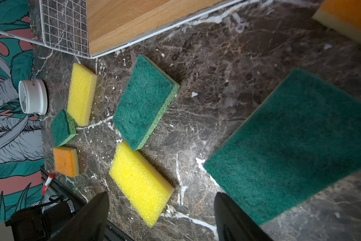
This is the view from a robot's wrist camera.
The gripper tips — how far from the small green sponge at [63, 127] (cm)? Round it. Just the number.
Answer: 38
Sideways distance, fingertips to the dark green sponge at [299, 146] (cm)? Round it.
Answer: 11 to the right
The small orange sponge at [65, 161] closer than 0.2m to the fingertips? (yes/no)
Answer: no
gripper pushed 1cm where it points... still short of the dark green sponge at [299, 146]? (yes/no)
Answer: yes
